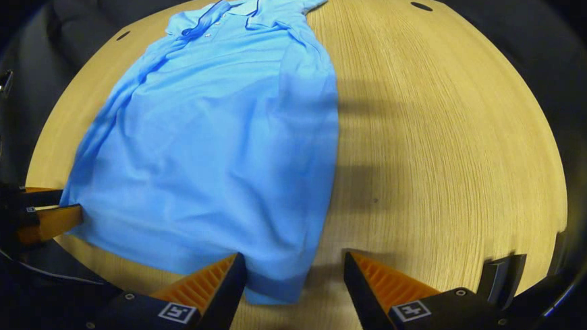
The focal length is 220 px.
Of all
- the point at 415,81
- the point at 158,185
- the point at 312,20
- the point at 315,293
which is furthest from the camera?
the point at 312,20

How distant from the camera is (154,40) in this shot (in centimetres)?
29.8

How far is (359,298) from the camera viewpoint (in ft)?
0.322

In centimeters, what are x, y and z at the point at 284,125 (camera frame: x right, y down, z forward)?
(-0.7, -3.6, 17.0)

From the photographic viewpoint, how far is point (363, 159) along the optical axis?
0.525ft

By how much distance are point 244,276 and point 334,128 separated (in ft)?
0.467

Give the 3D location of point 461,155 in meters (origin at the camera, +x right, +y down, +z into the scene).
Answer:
(0.149, -0.010, 0.150)

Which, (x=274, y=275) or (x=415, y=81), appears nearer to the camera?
(x=274, y=275)

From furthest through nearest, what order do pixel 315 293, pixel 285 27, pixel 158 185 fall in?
pixel 285 27 > pixel 158 185 > pixel 315 293

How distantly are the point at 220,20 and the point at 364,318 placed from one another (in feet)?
1.503

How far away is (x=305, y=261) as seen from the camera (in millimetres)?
132

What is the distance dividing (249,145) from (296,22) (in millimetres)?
201

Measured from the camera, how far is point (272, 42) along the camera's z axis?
225mm

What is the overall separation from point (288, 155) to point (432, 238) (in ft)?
0.435

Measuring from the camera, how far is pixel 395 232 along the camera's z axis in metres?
0.136

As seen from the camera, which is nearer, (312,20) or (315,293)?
(315,293)

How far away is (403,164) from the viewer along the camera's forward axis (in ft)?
0.507

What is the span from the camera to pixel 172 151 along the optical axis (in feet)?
0.574

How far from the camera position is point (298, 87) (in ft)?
0.607

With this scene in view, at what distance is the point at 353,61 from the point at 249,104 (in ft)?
0.415

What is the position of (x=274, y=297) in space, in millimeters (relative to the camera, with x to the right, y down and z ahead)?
(-13, 106, 126)

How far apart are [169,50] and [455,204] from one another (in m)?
0.397
